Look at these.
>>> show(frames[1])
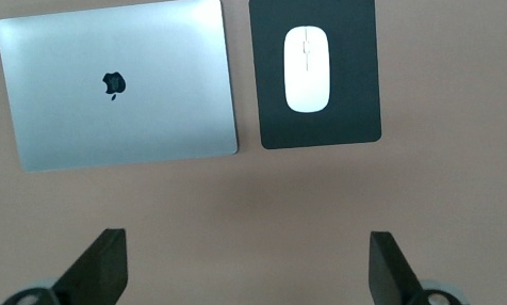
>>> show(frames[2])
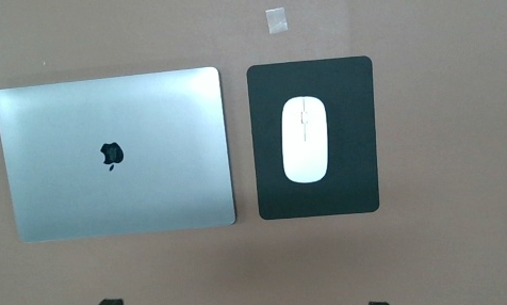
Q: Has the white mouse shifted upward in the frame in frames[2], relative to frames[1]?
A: no
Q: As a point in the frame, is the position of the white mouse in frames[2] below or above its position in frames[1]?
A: below
